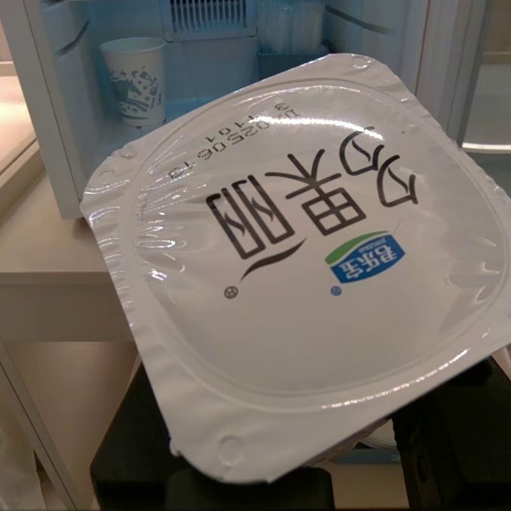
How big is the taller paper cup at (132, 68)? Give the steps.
True size ≈ 9.4 cm
Edge pixels: (132, 38), (133, 124)
Apparent size = √((133 − 132)² + (124 − 38)²) = 86 px
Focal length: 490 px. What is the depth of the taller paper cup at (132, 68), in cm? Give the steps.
Depth = focal length × true size ÷ apparent size = 490 × 9.4 ÷ 86 = 53.6 cm
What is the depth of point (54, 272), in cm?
45.1
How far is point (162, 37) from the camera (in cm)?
59.5
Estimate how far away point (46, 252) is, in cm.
47.4
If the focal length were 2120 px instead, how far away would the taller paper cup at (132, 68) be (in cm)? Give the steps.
Depth = focal length × true size ÷ apparent size = 2120 × 9.4 ÷ 86 = 231.7 cm
